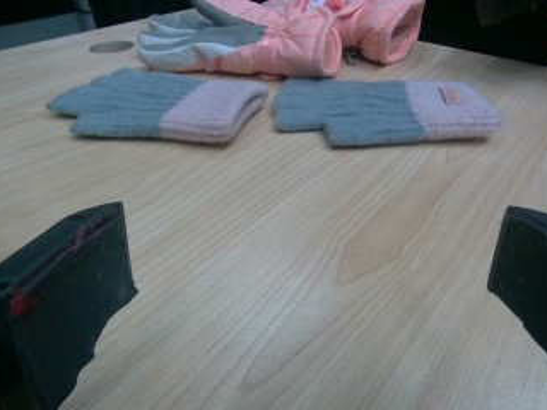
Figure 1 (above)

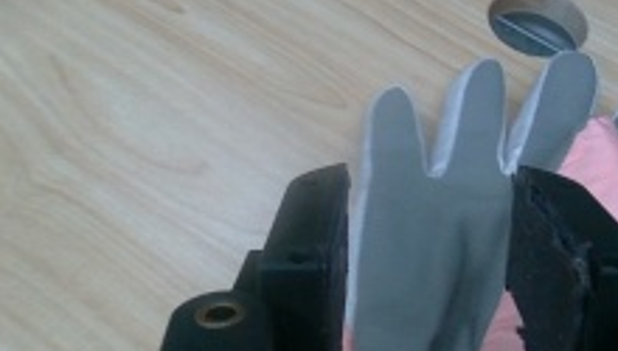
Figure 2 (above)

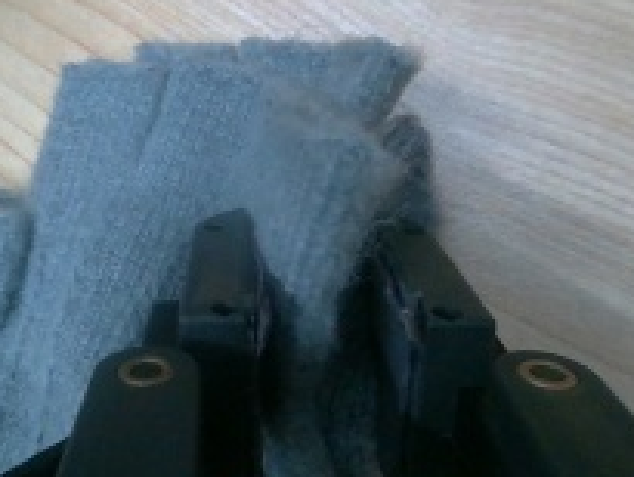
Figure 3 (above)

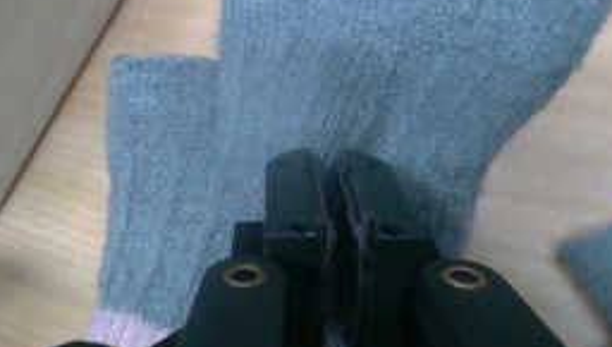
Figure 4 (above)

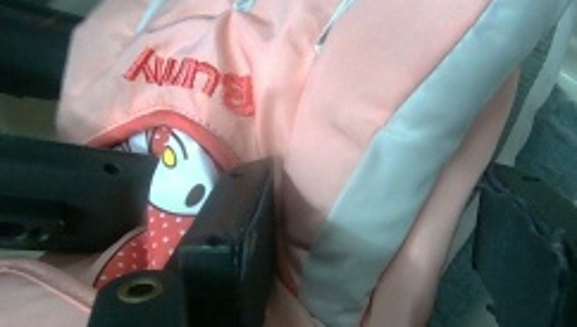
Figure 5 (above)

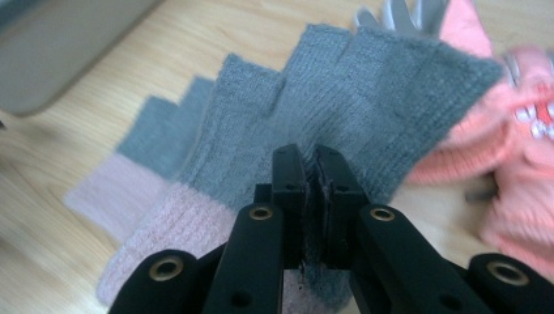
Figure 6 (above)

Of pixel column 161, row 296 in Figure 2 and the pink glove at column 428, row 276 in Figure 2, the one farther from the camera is pixel column 161, row 296 in Figure 2.
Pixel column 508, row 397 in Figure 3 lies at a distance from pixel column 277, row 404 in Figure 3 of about 0.03 metres.
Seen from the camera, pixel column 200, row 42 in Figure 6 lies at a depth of 0.31 metres.
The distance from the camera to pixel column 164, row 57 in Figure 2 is 0.29 metres.
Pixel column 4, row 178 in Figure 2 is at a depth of 0.26 metres.
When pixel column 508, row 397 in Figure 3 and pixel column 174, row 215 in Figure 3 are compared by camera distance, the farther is pixel column 174, row 215 in Figure 3.
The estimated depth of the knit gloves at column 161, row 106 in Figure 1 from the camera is 0.27 metres.
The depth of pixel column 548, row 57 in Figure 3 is 0.13 metres.
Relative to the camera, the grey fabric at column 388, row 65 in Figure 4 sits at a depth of 0.10 metres.
